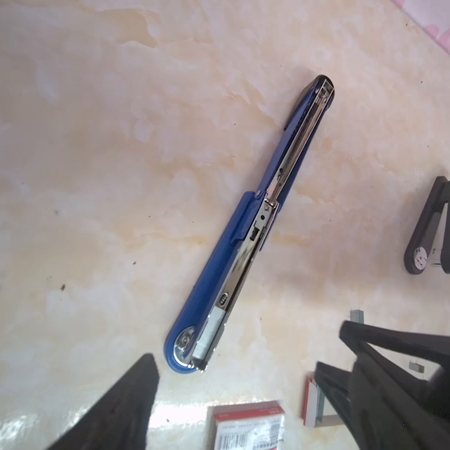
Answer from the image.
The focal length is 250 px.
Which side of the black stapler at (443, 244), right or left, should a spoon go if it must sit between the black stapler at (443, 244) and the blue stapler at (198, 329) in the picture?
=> Left.
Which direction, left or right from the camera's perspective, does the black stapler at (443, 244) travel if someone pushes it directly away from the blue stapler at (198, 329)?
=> Right.
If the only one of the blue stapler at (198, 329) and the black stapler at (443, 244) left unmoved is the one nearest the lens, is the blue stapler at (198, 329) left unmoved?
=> Yes.
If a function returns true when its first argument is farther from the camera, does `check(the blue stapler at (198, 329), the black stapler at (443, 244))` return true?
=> No.
